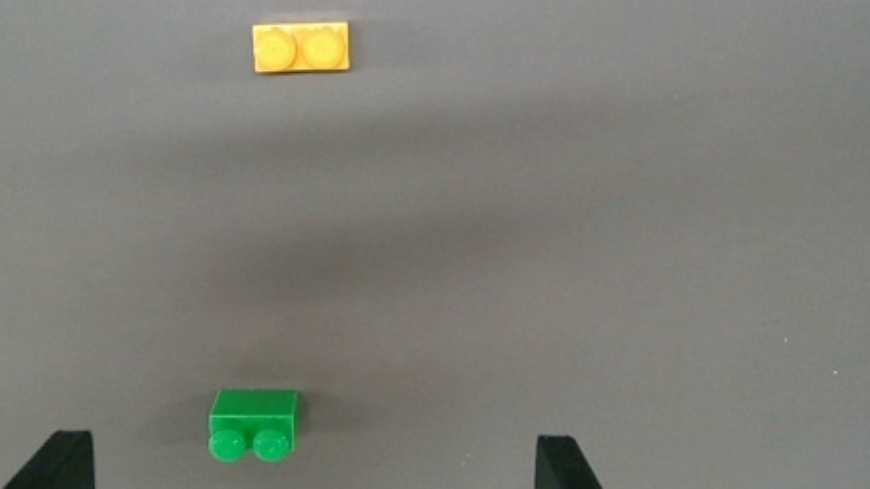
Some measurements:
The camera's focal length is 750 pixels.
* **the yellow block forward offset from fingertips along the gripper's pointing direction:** 332 mm
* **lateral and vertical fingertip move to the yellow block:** Left by 37 mm and up by 113 mm
